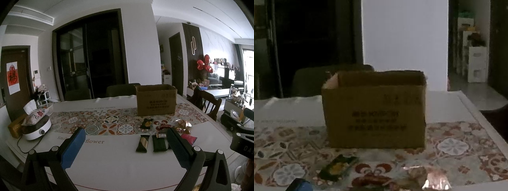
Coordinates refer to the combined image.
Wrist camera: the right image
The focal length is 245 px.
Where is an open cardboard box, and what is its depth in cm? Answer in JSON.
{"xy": [376, 110], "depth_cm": 52.0}
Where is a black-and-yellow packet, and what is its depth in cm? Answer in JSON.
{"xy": [337, 166], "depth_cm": 46.6}
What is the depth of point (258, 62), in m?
1.701
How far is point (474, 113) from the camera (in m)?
0.751
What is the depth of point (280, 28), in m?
1.639
